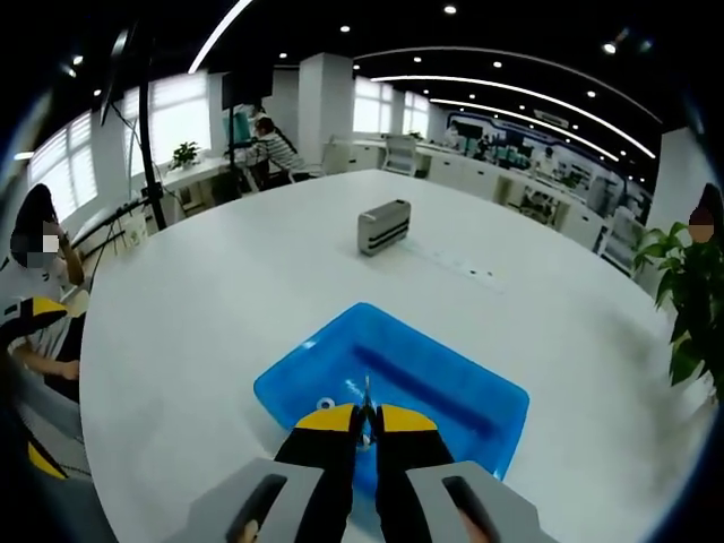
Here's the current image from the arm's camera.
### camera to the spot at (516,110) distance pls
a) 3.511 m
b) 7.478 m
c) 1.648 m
a

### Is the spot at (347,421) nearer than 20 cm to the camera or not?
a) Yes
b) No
a

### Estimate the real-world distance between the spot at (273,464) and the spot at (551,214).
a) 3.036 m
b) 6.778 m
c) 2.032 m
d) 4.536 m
d

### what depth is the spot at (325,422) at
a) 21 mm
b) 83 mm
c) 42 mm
b

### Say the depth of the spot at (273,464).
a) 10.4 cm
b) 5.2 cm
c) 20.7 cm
b

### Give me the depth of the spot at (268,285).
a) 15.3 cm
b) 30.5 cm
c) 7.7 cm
b

